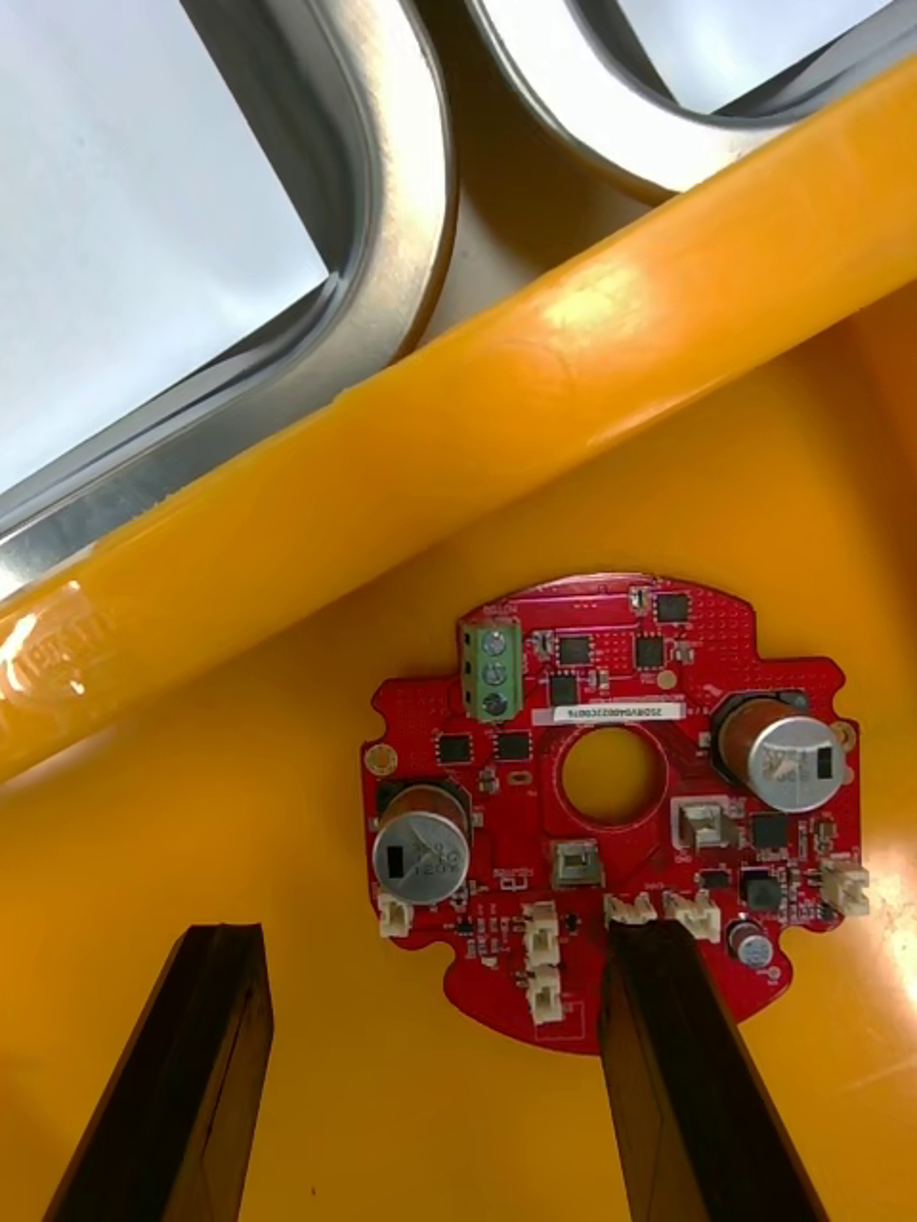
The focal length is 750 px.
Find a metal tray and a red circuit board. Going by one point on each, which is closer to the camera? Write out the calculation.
Metal tray: at (358, 121), depth ≈ 9.7 cm
Red circuit board: at (514, 821), depth ≈ 13.9 cm
Compare the depths: 9.7 < 13.9
Answer: metal tray
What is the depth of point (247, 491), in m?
0.070
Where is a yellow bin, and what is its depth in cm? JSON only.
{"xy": [707, 434], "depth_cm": 13.2}
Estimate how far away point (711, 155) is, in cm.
9.6
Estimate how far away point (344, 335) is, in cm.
10.2
